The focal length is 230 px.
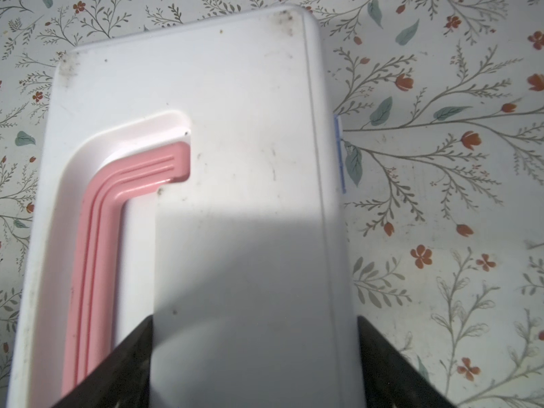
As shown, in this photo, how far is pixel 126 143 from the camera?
10.0 centimetres

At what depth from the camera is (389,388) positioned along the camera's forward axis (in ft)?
0.250

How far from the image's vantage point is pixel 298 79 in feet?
0.307

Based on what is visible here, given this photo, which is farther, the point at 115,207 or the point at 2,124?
the point at 2,124

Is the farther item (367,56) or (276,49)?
(367,56)

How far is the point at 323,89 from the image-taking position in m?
0.093

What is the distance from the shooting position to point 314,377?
0.248ft

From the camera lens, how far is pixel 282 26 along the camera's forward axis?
3.90 inches

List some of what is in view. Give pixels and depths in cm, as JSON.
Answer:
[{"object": "pink handle", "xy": [98, 229], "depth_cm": 9.6}]

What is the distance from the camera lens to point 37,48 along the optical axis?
27.9cm

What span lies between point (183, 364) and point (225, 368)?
1.5 cm

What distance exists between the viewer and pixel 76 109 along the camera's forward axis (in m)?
0.101

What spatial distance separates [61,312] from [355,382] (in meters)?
0.117

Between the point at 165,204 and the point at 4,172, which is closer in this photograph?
the point at 165,204

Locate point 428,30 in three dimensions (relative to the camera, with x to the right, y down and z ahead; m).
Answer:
(0.151, -0.159, 0.230)

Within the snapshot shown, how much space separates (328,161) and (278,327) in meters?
0.057

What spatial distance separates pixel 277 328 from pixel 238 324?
13 millimetres

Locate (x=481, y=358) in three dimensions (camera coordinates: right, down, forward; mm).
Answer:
(154, 107, 182)
